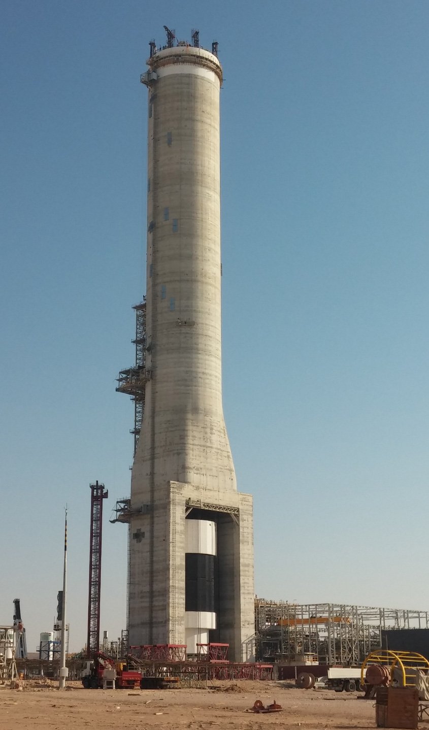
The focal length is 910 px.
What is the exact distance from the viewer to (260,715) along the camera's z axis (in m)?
42.8

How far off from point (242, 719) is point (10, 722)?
9797 mm

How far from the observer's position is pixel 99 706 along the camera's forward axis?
48625mm

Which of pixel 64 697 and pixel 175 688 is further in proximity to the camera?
pixel 175 688

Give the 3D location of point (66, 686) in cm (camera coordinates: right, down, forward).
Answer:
(-1121, 2433, 6900)

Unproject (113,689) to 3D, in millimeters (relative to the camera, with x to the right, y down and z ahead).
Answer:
(-7377, 23789, 66938)

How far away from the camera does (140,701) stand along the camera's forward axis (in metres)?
53.7

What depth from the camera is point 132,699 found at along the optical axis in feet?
181

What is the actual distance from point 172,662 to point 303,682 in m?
12.0

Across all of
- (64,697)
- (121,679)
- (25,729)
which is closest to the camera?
(25,729)

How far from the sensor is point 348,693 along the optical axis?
2665 inches

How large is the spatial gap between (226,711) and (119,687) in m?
25.0

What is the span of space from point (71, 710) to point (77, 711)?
0.73 meters

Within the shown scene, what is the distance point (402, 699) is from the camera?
36.4 meters

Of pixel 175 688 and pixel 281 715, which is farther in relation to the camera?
pixel 175 688

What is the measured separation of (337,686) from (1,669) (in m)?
28.9

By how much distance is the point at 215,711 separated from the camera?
4534cm

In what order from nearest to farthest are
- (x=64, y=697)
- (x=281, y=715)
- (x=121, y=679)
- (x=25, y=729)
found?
(x=25, y=729)
(x=281, y=715)
(x=64, y=697)
(x=121, y=679)

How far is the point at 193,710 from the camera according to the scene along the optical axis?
4531 centimetres

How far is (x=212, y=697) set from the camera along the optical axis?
5897 centimetres

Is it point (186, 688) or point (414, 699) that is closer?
point (414, 699)

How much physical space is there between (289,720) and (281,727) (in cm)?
389

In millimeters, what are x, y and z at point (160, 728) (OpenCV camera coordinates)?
(-2061, 13933, 34938)
